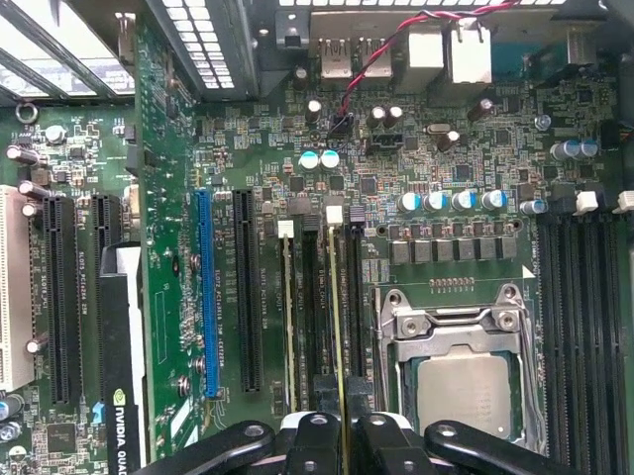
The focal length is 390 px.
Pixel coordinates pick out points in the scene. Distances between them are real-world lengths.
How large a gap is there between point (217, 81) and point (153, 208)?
75mm

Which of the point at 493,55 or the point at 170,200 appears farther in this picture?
the point at 493,55

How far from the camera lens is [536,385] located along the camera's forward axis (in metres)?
0.187

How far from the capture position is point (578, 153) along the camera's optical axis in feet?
0.613

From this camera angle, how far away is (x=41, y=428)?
0.175m

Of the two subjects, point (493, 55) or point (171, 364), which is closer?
point (171, 364)

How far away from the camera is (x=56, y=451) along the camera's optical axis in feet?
0.573

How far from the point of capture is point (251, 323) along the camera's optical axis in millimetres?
174

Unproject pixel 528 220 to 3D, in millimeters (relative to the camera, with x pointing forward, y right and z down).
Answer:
(191, 104, -11)

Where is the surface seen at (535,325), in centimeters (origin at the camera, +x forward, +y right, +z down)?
(18.9, 10.7, 4.0)

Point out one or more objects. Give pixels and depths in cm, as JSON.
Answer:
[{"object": "motherboard", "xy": [475, 148], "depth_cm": 18.9}, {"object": "processor socket", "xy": [461, 341], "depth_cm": 18.1}]

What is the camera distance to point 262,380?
180 mm

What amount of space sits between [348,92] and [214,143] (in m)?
0.066

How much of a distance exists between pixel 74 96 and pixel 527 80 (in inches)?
8.34

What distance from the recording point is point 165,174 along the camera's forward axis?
0.416 feet

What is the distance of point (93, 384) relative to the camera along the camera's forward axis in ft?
0.579

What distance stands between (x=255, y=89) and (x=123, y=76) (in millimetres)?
54

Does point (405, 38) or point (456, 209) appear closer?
point (405, 38)
